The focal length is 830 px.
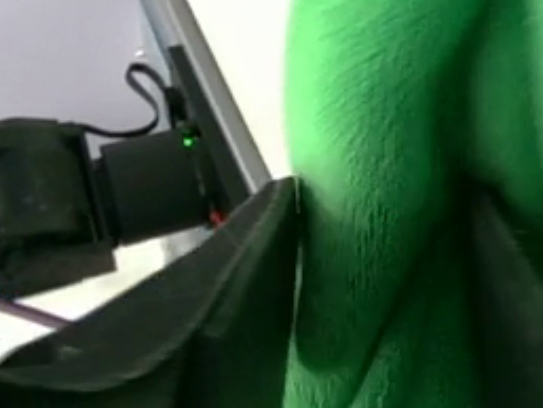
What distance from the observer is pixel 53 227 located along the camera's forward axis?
0.459 m

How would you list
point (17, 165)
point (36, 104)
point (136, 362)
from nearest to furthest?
point (136, 362) → point (17, 165) → point (36, 104)

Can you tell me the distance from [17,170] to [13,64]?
32.9cm

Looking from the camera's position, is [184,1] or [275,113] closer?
[275,113]

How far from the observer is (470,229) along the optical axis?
0.420 feet

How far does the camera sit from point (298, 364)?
5.41 inches

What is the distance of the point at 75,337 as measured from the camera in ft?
0.276

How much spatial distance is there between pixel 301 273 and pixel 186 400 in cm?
5.4

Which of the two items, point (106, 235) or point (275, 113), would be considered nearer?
point (275, 113)

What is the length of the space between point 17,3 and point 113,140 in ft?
0.927

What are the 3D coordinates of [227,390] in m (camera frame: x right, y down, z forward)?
(-0.005, 0.022, 0.104)

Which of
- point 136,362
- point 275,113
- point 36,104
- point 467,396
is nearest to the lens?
point 136,362

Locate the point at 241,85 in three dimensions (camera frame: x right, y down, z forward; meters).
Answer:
(-0.015, -0.061, 0.428)

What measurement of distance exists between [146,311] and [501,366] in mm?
55

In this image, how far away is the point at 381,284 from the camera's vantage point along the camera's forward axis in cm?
12.7

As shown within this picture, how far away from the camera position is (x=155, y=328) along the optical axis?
0.282 ft

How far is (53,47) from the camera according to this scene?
765 millimetres

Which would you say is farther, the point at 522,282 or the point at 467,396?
the point at 467,396

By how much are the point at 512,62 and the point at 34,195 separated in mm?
382

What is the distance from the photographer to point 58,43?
2.504ft

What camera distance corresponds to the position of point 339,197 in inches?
4.88

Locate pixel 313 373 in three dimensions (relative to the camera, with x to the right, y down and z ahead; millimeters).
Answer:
(7, 26, 135)

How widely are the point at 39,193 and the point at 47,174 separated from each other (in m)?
0.012
